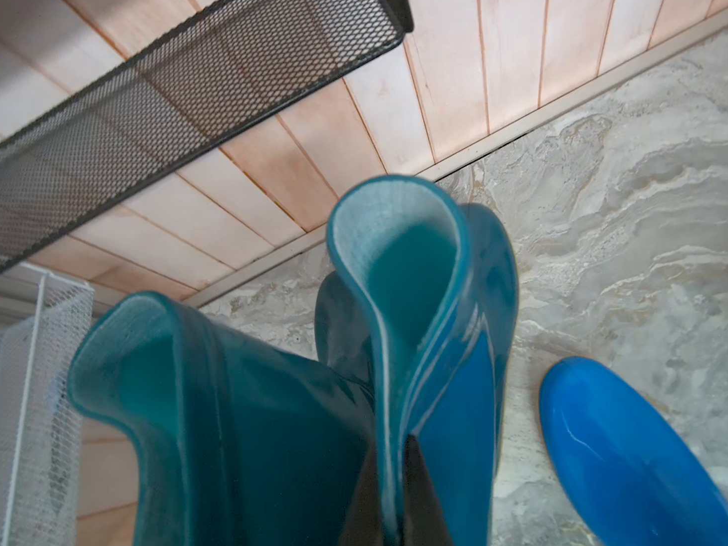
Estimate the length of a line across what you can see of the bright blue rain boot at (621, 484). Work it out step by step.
Real size ≈ 8.8 cm
Edge pixels: (580, 515), (681, 439)
Apparent size = √((681 - 580)² + (515 - 439)²) = 126 px
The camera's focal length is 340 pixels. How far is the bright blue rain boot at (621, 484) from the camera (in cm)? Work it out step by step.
Distance = focal length × real size / apparent size = 340 × 8.8 / 126 = 23.7 cm
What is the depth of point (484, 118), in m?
0.41
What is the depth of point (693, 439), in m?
0.27
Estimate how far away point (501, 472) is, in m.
0.29
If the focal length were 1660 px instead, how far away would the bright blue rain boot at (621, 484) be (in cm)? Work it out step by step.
Distance = focal length × real size / apparent size = 1660 × 8.8 / 126 = 115.9 cm
